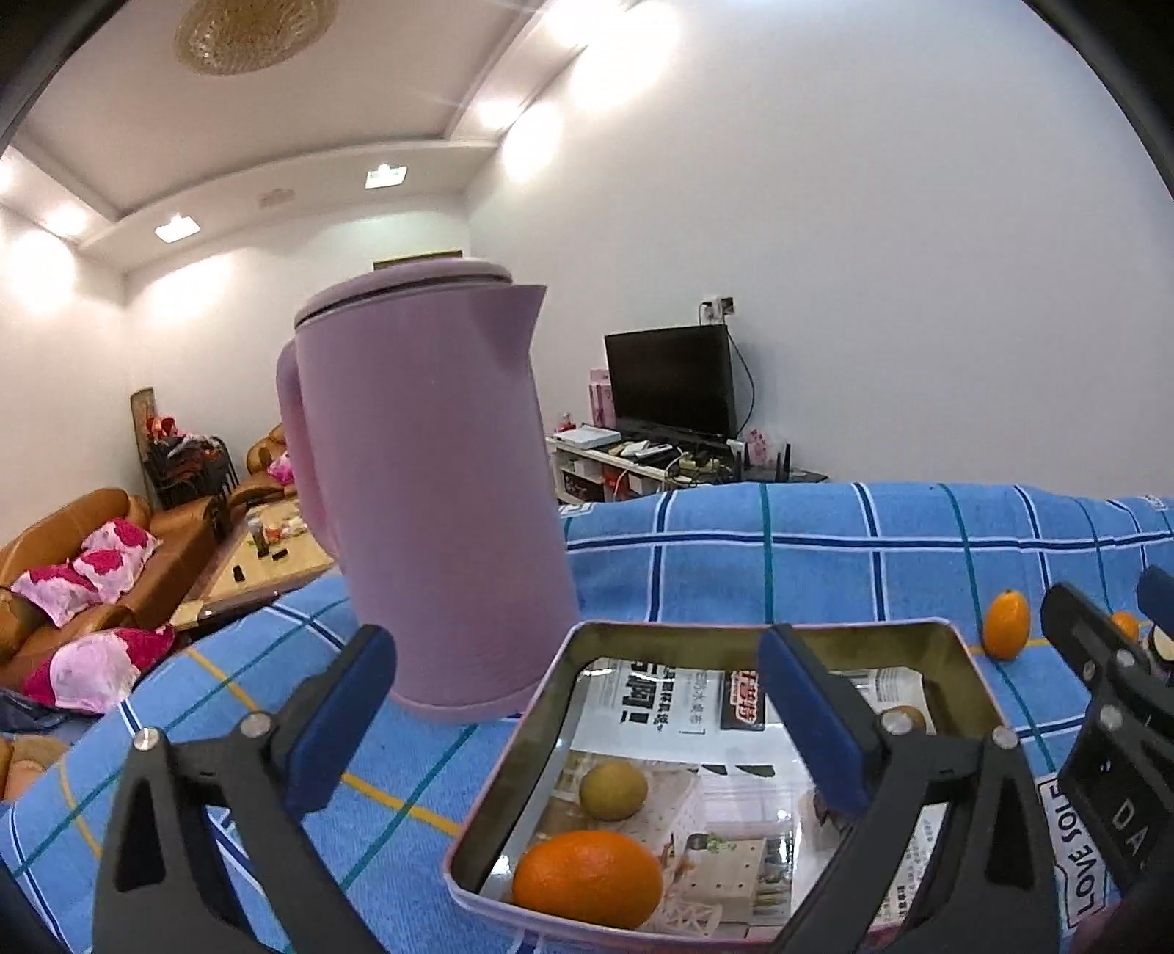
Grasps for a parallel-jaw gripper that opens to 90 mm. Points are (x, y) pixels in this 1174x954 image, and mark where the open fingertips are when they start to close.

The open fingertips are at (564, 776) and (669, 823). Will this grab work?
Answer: No

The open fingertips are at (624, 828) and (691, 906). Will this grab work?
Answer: No

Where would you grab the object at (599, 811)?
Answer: [[581, 844], [641, 759]]

